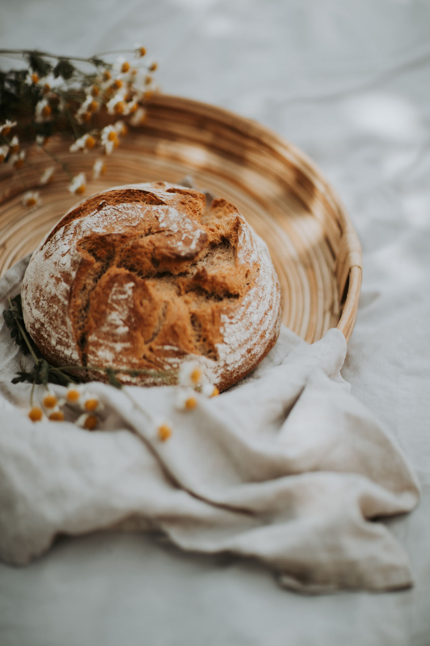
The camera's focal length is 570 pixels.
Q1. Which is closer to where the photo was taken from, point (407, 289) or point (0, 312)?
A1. Point (0, 312) is closer to the camera.

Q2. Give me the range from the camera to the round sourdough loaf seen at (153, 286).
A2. 450 mm or so.

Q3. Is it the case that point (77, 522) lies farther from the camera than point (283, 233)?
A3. No.

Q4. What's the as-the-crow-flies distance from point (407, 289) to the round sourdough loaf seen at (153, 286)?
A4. It's about 282 mm.

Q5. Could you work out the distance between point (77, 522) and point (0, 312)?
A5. Estimated: 220 mm.

